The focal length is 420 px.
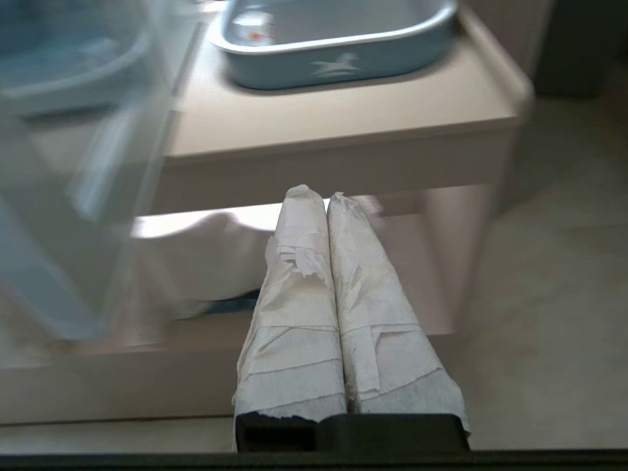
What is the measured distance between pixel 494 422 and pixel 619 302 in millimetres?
564

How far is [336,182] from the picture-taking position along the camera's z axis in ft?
1.824

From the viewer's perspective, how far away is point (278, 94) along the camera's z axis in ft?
1.925

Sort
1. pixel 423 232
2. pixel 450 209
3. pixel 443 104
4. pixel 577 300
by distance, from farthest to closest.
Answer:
1. pixel 577 300
2. pixel 423 232
3. pixel 450 209
4. pixel 443 104

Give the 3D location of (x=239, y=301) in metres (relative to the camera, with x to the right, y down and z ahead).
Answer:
(-0.162, 0.141, 0.917)

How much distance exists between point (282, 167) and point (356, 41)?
7.39 inches

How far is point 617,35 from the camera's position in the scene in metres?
1.811

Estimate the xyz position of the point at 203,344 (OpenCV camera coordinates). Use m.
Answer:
(-0.236, 0.230, 0.892)

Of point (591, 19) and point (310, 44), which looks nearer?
point (310, 44)

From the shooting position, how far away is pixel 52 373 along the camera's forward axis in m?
0.949

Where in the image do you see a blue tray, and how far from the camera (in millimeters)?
(335,45), 549 millimeters

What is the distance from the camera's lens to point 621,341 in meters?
1.243

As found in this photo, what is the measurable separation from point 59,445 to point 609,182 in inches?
79.95

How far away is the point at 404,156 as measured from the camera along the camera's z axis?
529 millimetres

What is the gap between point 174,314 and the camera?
90.8 centimetres

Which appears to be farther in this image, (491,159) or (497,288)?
(497,288)

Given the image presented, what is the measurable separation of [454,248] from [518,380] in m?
0.615

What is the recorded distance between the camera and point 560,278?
54.47 inches
